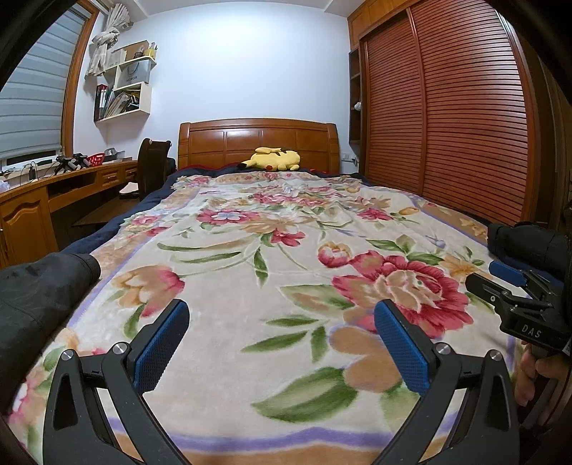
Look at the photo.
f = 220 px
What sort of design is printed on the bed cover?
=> It has large pink and red flowers with green leaves on a cream background.
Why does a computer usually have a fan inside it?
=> The fan moves air over the hot parts, such as the processor, to keep them from overheating.
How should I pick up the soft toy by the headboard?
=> Grip it gently around the middle of its body and lift it straight up, since it looks soft and squashable.
Determine whether the yellow plush toy at (274, 159) is positioned at a distance of less than 0.89 meters from the camera. (Y/N)
=> N
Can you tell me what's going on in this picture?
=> It shows a bedroom with a big bed, a wooden desk and chair on the left, a slatted wardrobe on the right, and black gripper parts with blue pads in the foreground, one of them held by a hand.
Estimate the true distance between the plush floral blanket at (250, 258) and the glossy panelled wooden headboard at (257, 141). [m]
=> 1.553 meters
